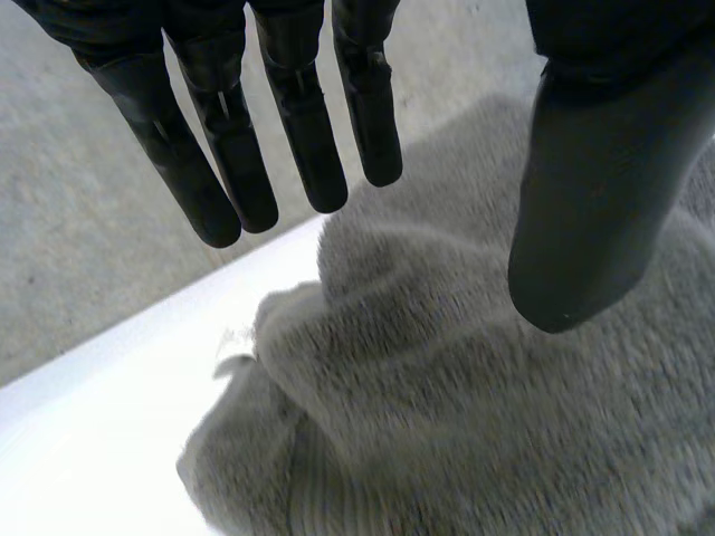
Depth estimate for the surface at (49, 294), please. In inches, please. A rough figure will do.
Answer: About 22 in.
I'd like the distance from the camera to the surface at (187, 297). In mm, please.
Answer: About 534 mm.
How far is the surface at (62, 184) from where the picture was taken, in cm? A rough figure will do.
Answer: About 54 cm.
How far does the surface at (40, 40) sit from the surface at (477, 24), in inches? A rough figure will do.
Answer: About 28 in.
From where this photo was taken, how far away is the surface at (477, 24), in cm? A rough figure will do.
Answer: About 83 cm.
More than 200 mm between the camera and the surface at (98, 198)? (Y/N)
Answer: Y.
